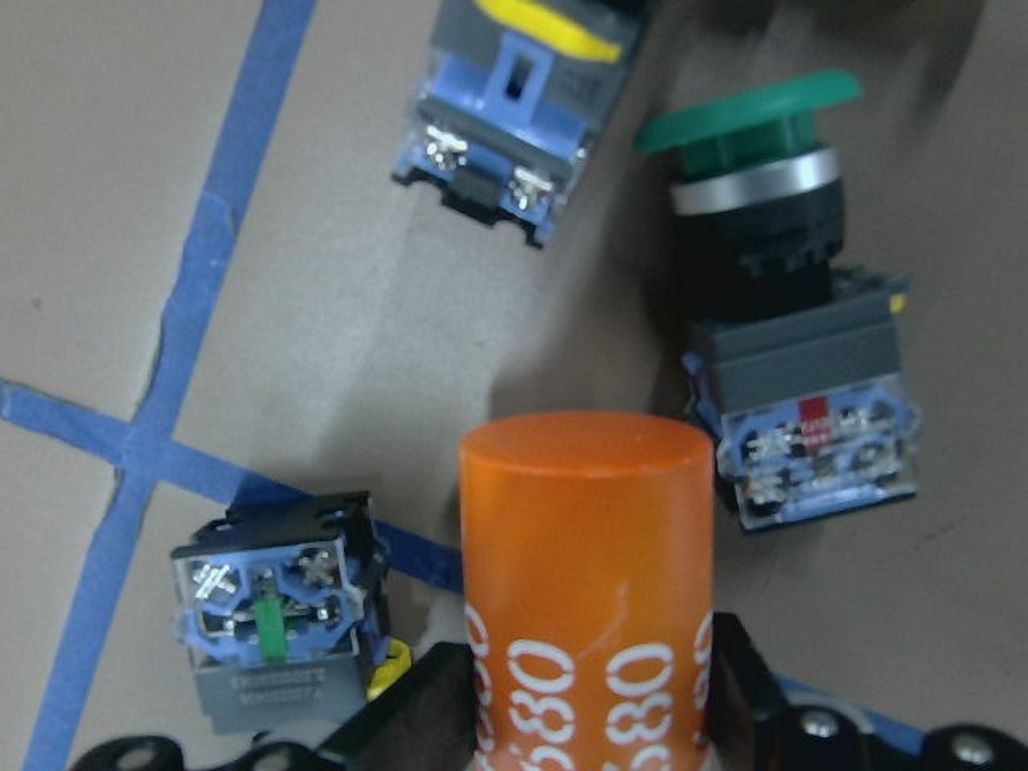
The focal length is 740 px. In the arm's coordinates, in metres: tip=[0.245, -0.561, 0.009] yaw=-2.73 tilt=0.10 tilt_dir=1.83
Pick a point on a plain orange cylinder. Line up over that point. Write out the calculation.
Plain orange cylinder: at (587, 506)
Spot straight below the gripper: (572, 621)
Error right in the picture ≈ -0.001 m
Error up in the picture ≈ 0.048 m
Picture right, in the arm's axes = (cos(yaw), sin(yaw)) = (cos(-2.73), sin(-2.73)) = (-0.916, -0.400)
Picture up, in the arm's axes = (-sin(yaw), cos(yaw)) = (0.400, -0.916)
Move = error right × picture right + error up × picture up = -0.001 × (-0.916, -0.400) + 0.048 × (0.400, -0.916) = (0.020, -0.044) m
Goal = tip + move = (0.245, -0.561) + (0.020, -0.044) = (0.265, -0.605) m
Length of the move = √(0.020² + (-0.044)²) = 0.048 m
Already lined up (within 0.02 m)? 0.048 ≥ 0.02, so no
